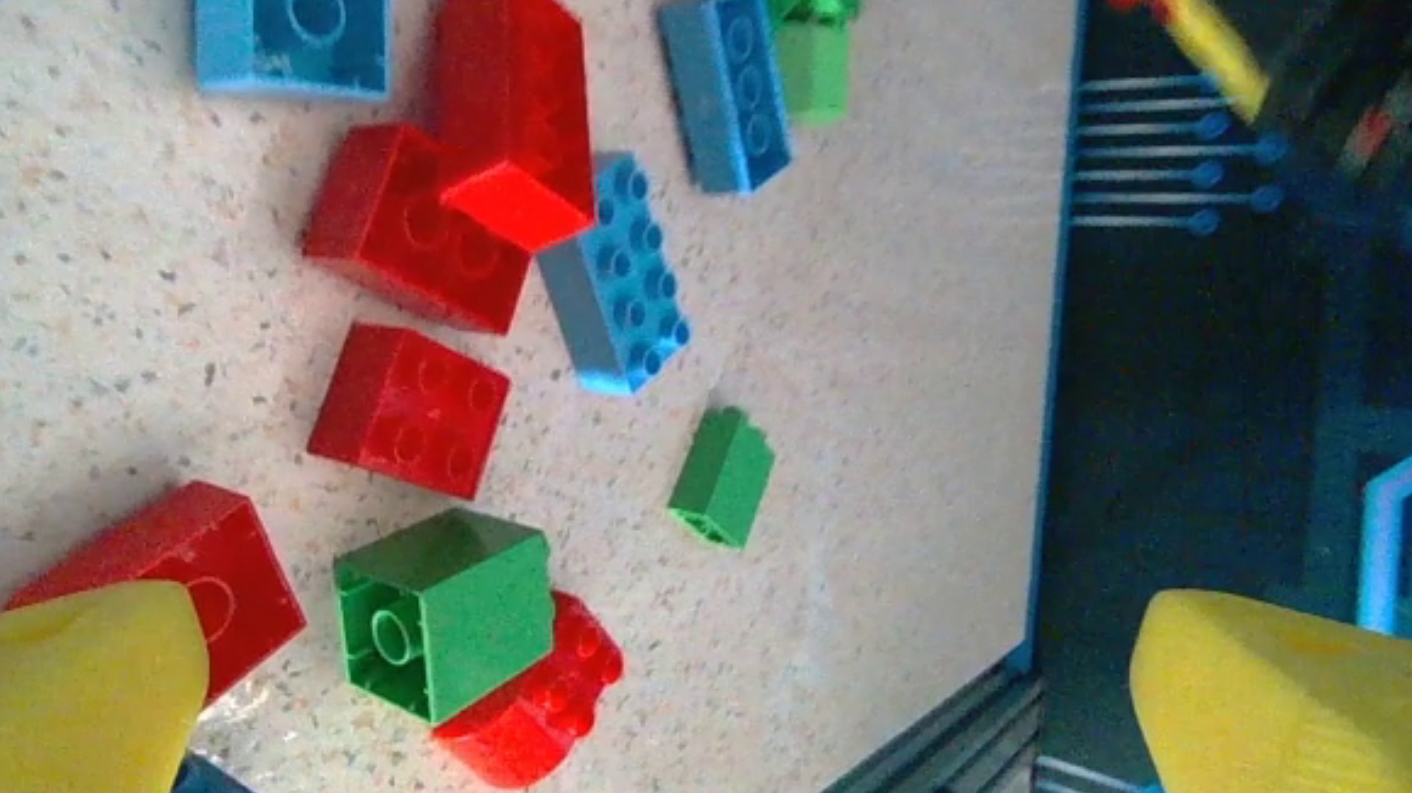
(1) If I drag the long blue brick at (719, 47) straight toward the green brick at (444, 599), which way does it move in the image, left or right?
Solution: Left.
(2) With x increasing to the right across the image, is the x-coordinate of the long blue brick at (719, 47) greater than that of the green brick at (444, 599)?
Solution: Yes.
(3) If a grasp were aimed at the exact centre of this view, on which side of the red two-stud brick at (412, 409) would the gripper close, right or left?
Solution: Right.
(4) Which way should a virtual pan shift the view, right or left, so that the red two-stud brick at (412, 409) drifts toward the edge?
Solution: Right.
